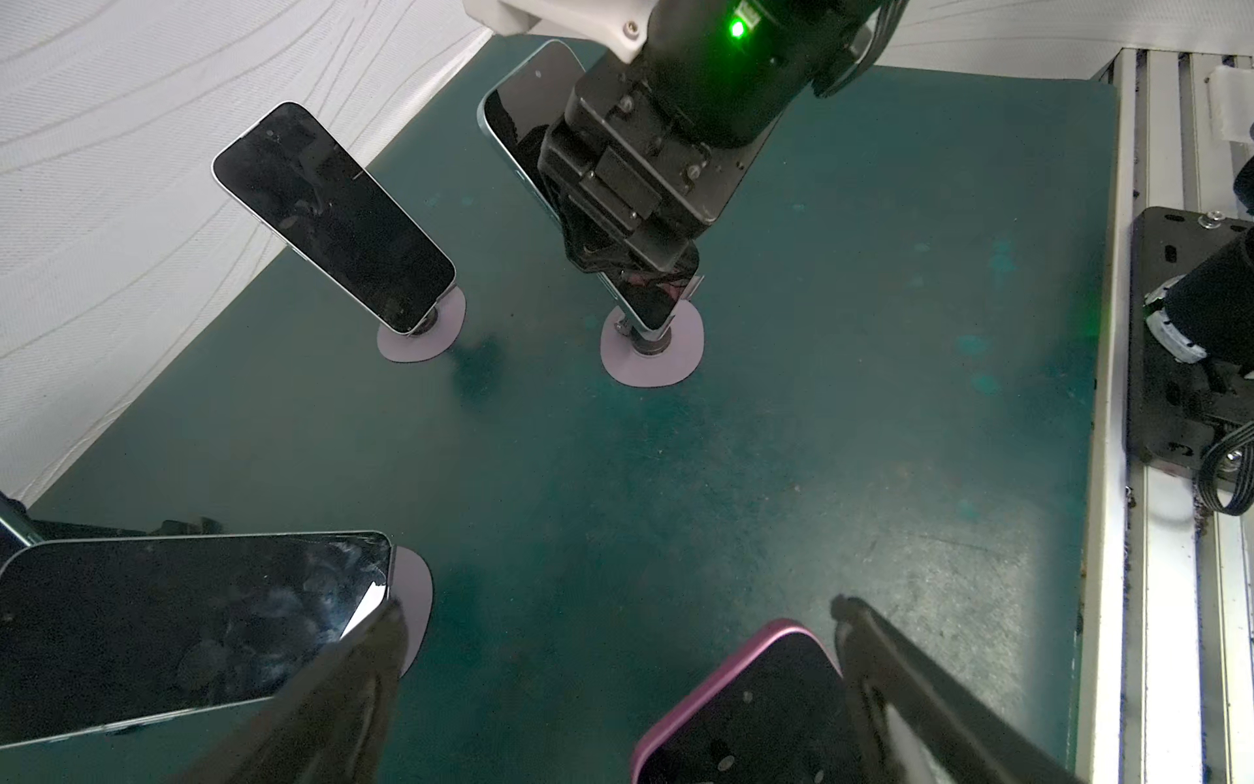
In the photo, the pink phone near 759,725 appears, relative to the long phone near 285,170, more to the right.
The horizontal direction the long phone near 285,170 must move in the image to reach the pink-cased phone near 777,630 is right.
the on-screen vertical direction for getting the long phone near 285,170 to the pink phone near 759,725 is down
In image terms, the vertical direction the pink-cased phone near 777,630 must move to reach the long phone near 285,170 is up.
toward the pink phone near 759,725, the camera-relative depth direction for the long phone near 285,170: closer
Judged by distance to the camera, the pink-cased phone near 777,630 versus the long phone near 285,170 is closer.
